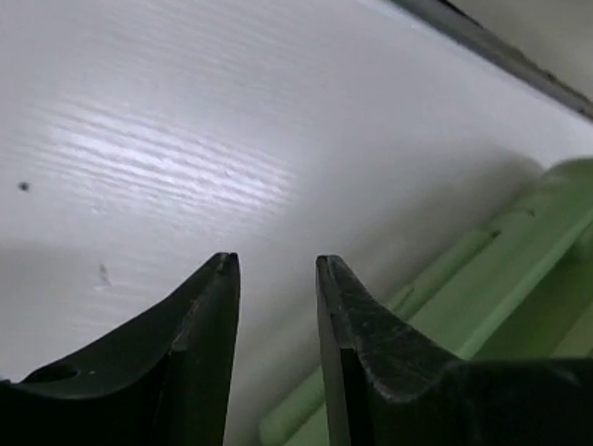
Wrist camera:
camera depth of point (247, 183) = 25.7 cm
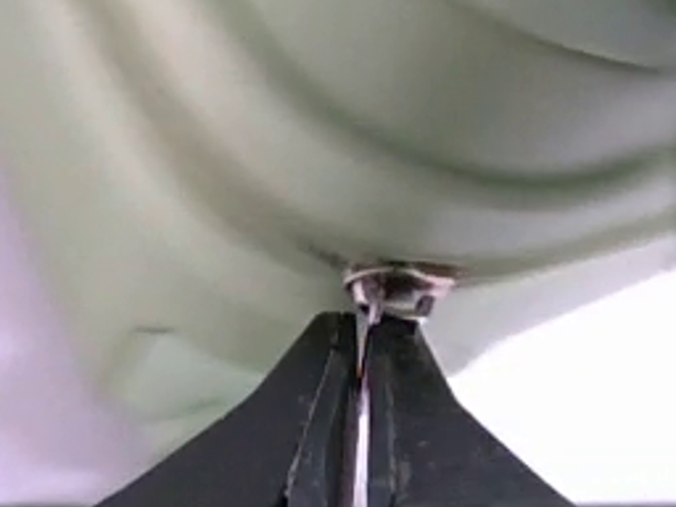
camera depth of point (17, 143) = 21.7 cm
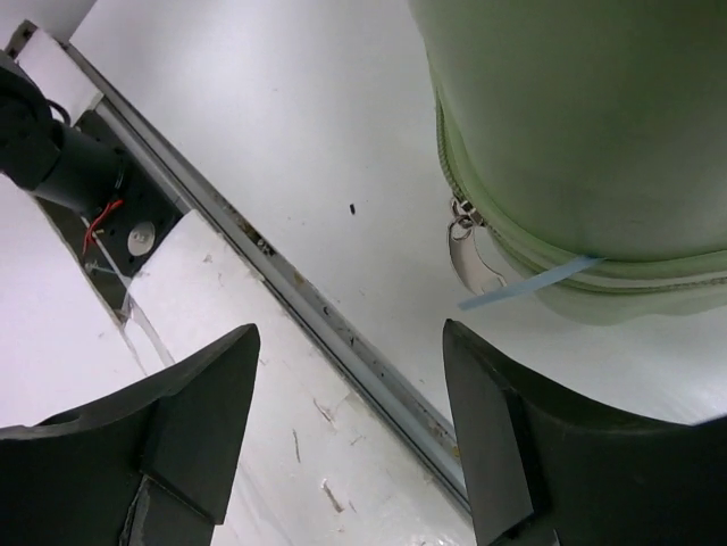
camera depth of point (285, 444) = 27.1 cm
